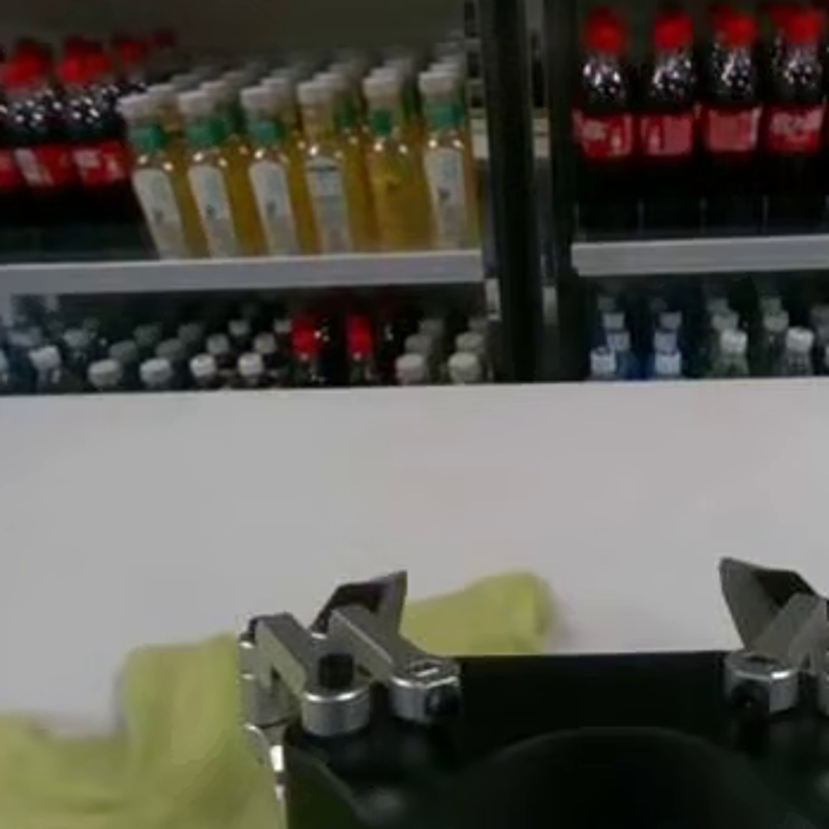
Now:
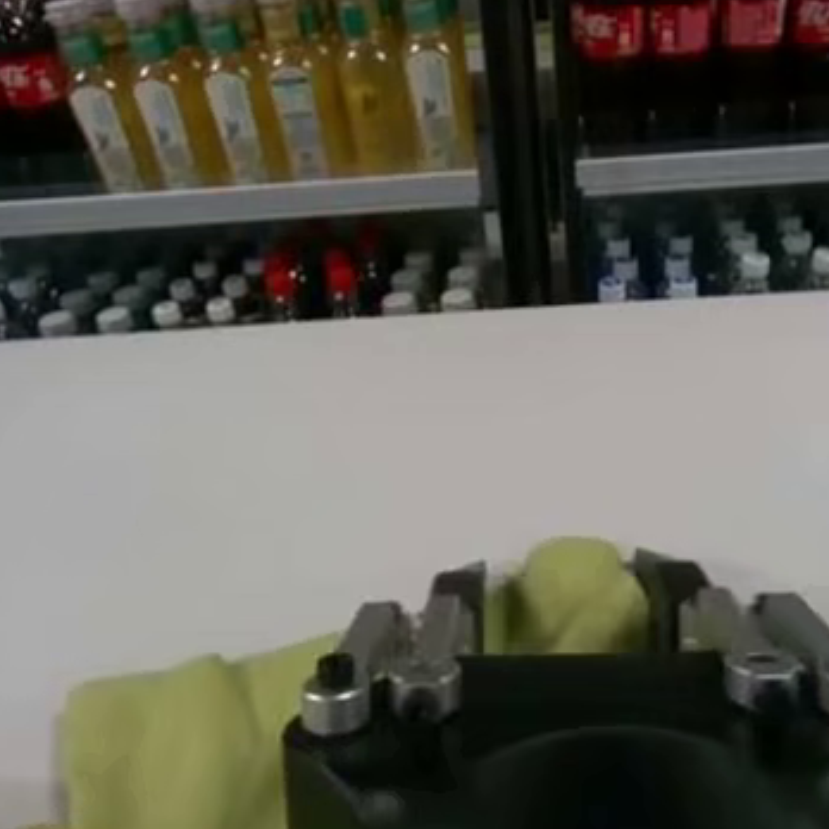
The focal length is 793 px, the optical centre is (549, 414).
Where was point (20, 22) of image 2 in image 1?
[95, 113]
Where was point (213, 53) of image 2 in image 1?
[257, 143]
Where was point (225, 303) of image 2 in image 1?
[255, 359]
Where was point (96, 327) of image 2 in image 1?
[139, 376]
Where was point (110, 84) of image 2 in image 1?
[168, 167]
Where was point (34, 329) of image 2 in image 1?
[84, 376]
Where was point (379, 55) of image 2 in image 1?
[402, 149]
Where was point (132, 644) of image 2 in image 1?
[169, 627]
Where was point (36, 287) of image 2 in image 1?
[89, 337]
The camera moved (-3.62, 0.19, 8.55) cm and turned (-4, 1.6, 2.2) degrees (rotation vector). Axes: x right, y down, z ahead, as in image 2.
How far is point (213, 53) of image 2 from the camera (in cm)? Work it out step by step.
In image 1: (257, 143)
Lens distortion: small
Without the rotation = (257, 143) rotated by (4, -1.6, -2.2) degrees = (212, 89)
Shift in y = 89 - 53 = 36 px
Pixels from centre = 89 - 414 = -325 px
Depth = (focal length × move down - pixels from centre × move ahead) / shift = (793 × 0.19 - (-325) × 8.55) / 36 = (150.67 - (-2778.75)) / 36 = 2929.42 / 36 = 81.4 cm
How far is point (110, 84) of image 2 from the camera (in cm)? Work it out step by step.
In image 1: (168, 167)
Lens distortion: small
Without the rotation = (168, 167) rotated by (4, -1.6, -2.2) degrees = (120, 117)
Shift in y = 117 - 84 = 33 px
Pixels from centre = 117 - 414 = -297 px
Depth = (focal length × move down - pixels from centre × move ahead) / shift = (793 × 0.19 - (-297) × 8.55) / 33 = (150.67 - (-2539.35)) / 33 = 2690.02 / 33 = 81.5 cm
